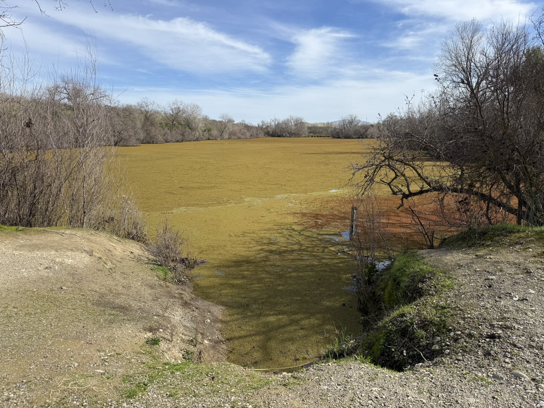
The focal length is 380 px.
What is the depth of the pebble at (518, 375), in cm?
271.9
